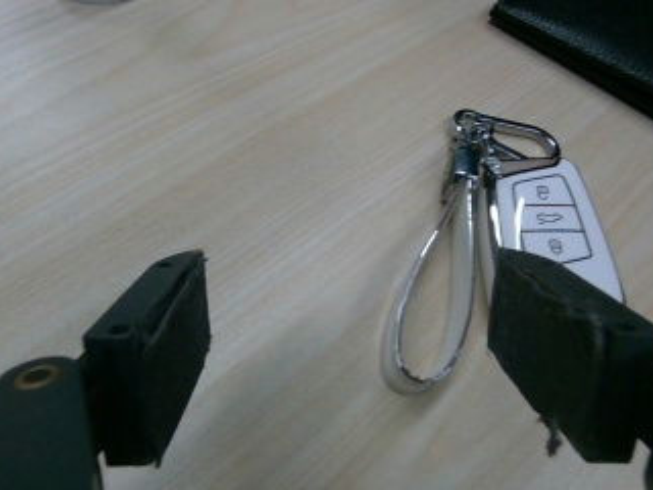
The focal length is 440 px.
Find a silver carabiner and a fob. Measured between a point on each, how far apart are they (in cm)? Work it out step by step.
Silver carabiner: pixel (482, 158), depth ≈ 16.0 cm
Fob: pixel (539, 219), depth ≈ 14.7 cm
Offset across the image ≈ 2.7 cm
Depth offset = 16.0 − 14.7 = 1.3 cm
Distance = √(offset across the image² + depth offset²) = √(2.7² + 1.3²) = 3.0 cm
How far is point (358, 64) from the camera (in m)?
0.197
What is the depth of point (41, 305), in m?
0.135
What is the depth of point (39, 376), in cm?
6.6
